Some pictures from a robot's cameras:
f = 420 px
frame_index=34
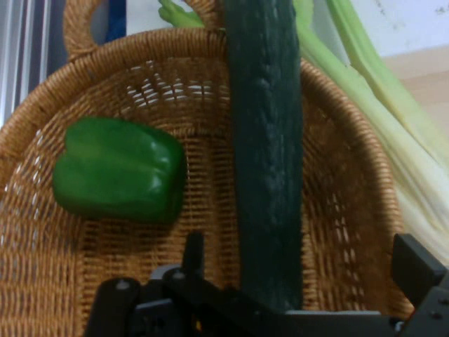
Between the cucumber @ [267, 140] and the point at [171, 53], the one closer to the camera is the cucumber @ [267, 140].
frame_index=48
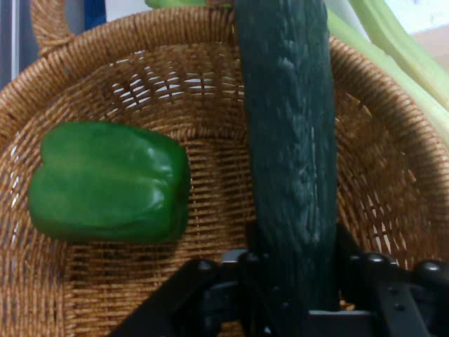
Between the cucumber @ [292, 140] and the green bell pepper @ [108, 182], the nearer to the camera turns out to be the cucumber.
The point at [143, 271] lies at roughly 268 mm from the camera.
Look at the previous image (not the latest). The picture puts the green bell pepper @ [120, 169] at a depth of 266 mm.
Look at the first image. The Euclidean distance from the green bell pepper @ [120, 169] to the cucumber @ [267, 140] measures 96 mm.
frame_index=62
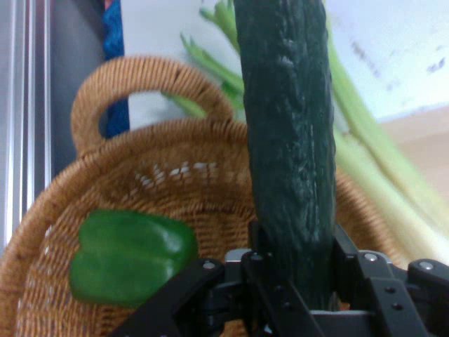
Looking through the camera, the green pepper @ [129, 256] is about 275 mm away.
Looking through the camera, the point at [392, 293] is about 107 mm away.
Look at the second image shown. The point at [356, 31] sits 282 mm from the camera.
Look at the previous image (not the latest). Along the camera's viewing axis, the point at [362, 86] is 203 mm out.
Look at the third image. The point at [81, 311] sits 327 mm from the camera.
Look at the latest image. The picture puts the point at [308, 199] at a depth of 150 mm.
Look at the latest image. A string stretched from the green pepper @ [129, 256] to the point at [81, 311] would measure 89 mm.
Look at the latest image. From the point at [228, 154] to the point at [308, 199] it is 157 mm.
